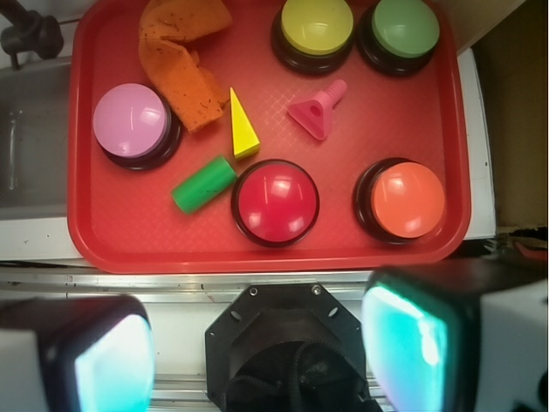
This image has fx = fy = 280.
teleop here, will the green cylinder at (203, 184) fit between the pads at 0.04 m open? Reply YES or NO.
YES.
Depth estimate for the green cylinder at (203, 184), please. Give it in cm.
26.2 cm.
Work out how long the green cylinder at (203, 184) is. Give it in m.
0.061 m.
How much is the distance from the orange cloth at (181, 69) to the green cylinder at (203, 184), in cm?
10.7 cm.
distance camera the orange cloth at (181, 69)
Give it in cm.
25.6 cm.
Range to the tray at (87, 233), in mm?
279 mm.
